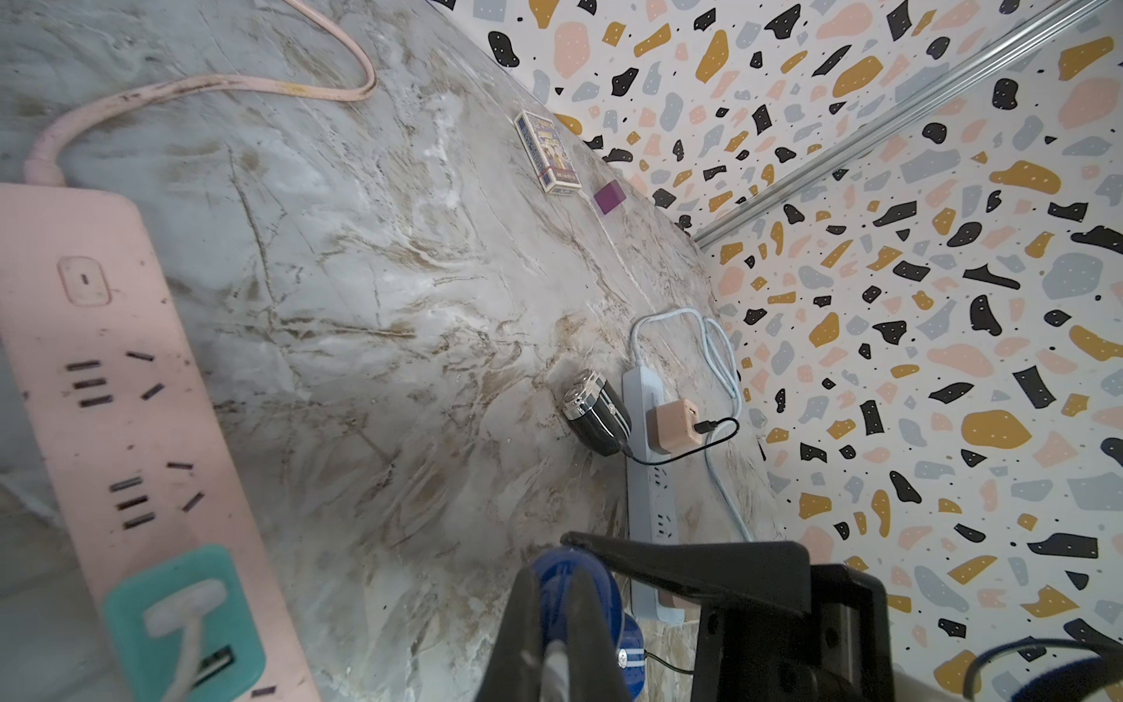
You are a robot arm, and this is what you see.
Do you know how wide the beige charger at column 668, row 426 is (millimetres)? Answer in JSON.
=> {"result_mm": 42}
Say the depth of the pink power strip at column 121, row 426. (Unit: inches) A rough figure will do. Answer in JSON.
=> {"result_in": 5}
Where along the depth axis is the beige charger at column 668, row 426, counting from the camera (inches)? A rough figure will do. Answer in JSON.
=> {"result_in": 15}
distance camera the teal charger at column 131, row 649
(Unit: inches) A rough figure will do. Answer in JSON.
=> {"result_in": 5}
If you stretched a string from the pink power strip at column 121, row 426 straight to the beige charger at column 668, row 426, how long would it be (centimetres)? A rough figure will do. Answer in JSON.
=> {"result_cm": 36}
